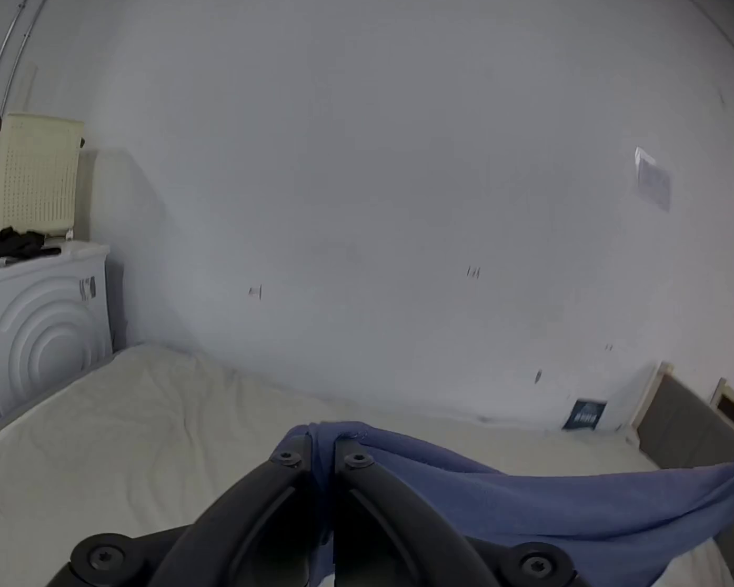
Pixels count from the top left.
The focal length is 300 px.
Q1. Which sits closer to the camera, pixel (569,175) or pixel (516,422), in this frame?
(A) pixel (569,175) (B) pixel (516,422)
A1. A

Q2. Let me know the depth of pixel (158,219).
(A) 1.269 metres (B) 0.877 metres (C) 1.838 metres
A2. B

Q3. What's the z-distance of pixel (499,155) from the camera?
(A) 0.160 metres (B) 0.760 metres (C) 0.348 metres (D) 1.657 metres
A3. B

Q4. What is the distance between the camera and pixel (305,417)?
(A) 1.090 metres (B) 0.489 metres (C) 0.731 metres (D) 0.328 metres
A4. C

